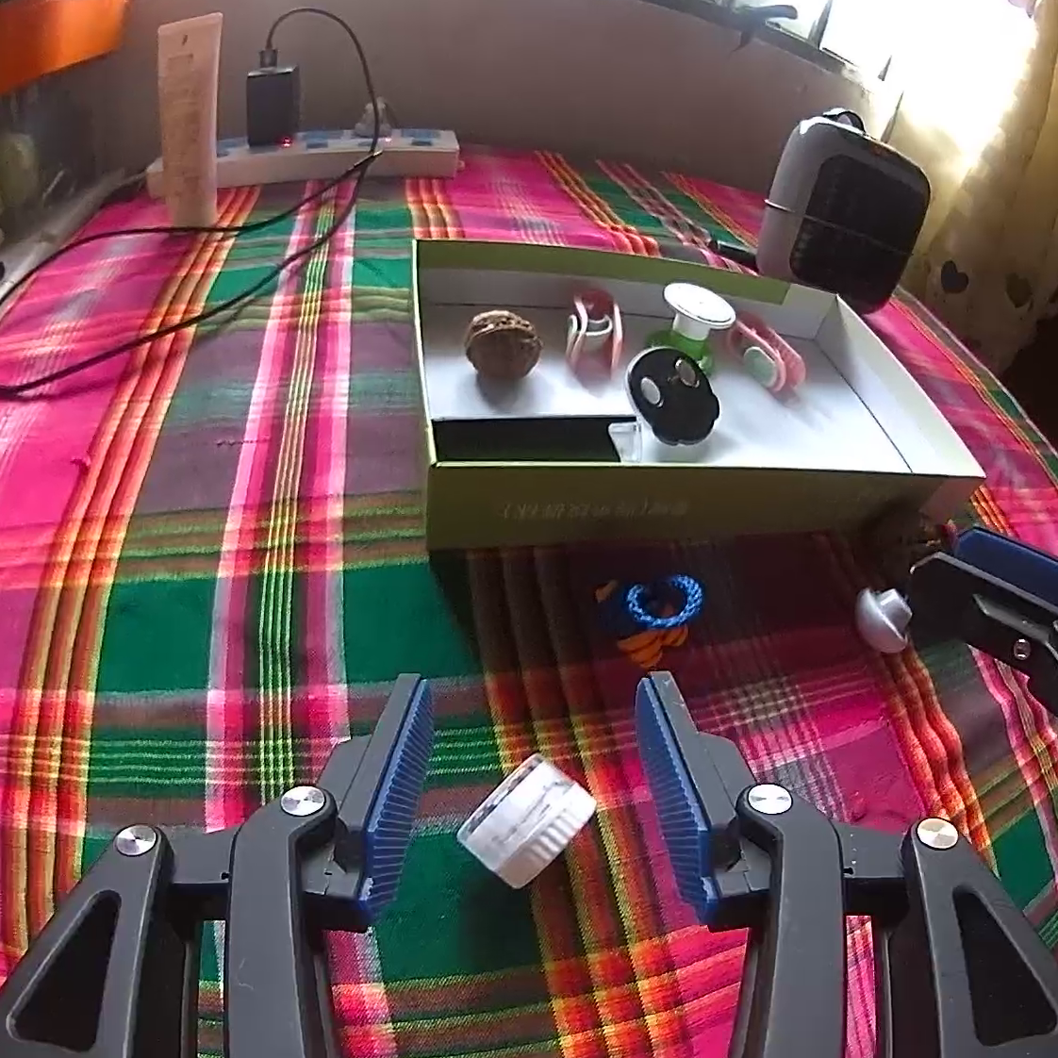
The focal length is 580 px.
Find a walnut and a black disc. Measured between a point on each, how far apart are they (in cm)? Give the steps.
Walnut: at (502, 343), depth ≈ 21.1 cm
Black disc: at (671, 395), depth ≈ 21.2 cm
Offset across the image ≈ 6.7 cm
Depth offset = 21.2 − 21.1 = 0.1 cm
Total distance = √(offset across the image² + depth offset²) = √(6.7² + 0.1²) = 6.7 cm
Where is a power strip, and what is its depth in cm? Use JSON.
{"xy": [337, 155], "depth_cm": 35.2}
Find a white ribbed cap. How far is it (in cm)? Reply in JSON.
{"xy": [525, 819], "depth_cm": 10.7}
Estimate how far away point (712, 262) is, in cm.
35.5
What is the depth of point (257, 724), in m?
0.132
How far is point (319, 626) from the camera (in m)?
0.153
